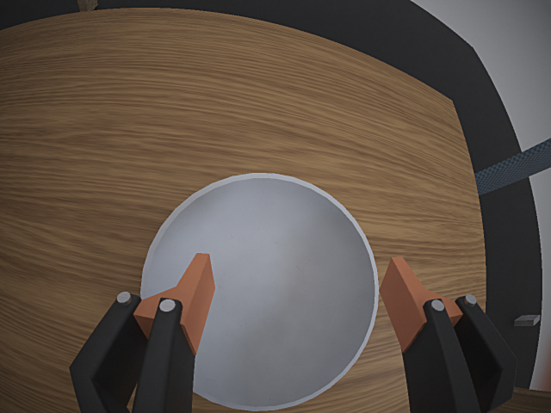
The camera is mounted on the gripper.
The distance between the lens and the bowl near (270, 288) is 15.6 cm.
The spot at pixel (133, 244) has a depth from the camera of 14.2 cm.
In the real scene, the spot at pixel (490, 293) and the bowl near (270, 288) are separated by 241.1 cm, point to point.
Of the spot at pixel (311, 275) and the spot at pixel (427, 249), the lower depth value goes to the spot at pixel (311, 275).
